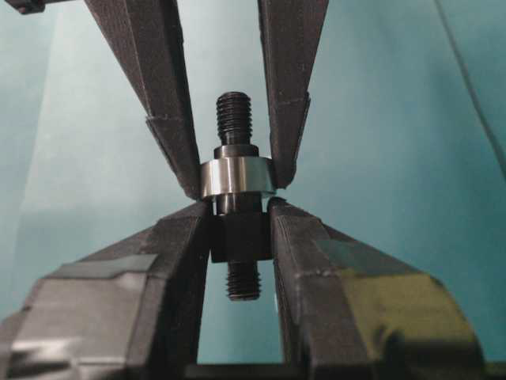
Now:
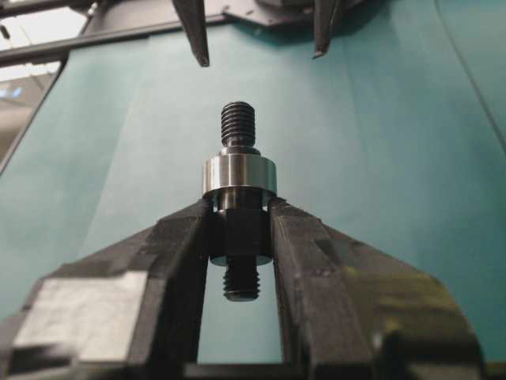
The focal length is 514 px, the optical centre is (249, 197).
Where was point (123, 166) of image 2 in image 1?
[56, 101]
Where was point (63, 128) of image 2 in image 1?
out of view
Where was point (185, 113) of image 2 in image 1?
hidden
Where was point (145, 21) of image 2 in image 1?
out of view
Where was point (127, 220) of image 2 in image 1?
[69, 167]
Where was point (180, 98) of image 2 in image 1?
hidden
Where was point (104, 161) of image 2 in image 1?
[34, 95]
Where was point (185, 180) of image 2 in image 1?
[128, 117]
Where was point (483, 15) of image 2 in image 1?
out of view
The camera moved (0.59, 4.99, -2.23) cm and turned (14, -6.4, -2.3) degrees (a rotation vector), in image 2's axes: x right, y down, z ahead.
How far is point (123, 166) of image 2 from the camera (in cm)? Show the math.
Same point in image 1: (56, 101)
Lens distortion: small
With the camera's turn undone = (56, 101) rotated by (-14, 6.4, 2.3) degrees = (123, 223)
Disparity in y = 223 − 166 = 57 px
Pixels from centre = 223 − 197 = 26 px
Depth = (focal length × move down − pixels from centre × move ahead) ÷ disparity = (514 × 4.99 − 26 × (-2.23)) ÷ 57 = (2564.86 − (-57.98)) ÷ 57 = 2622.84 ÷ 57 = 46.0 cm
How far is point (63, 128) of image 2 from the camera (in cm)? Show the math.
Same point in image 1: out of view, so can't triangulate
Estimated depth ≈ 53.3 cm
